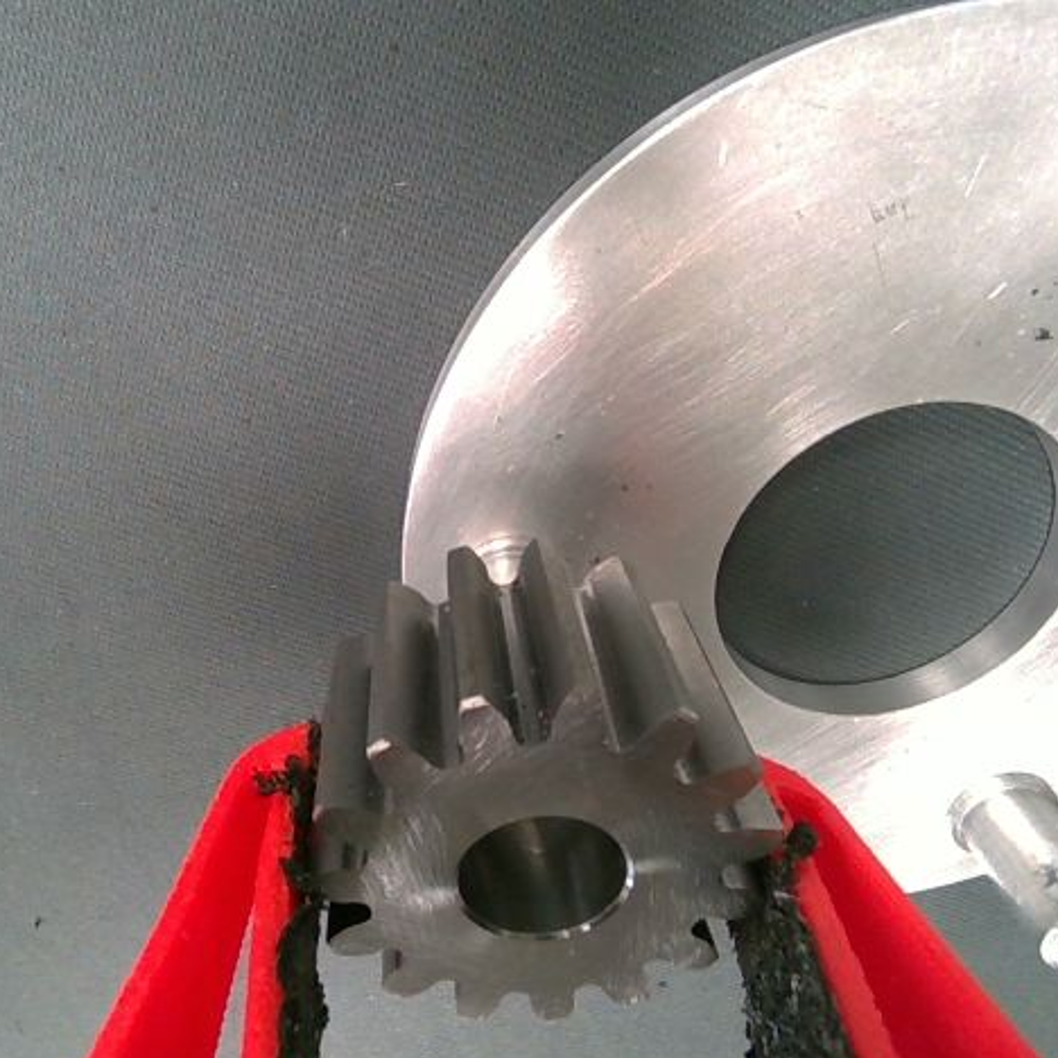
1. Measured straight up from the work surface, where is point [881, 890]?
2.4 inches.
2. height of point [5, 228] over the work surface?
0.0 inches.
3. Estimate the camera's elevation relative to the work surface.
4.3 inches.
